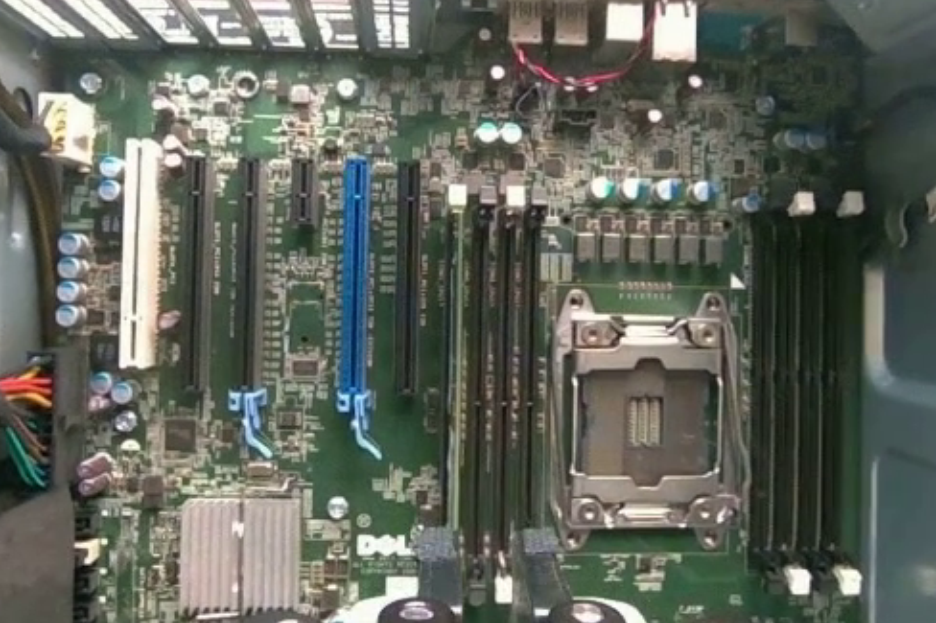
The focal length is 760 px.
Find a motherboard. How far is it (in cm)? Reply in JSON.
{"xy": [384, 299], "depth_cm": 30.1}
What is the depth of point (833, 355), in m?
0.308
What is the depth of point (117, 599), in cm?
29.2
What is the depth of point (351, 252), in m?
0.293
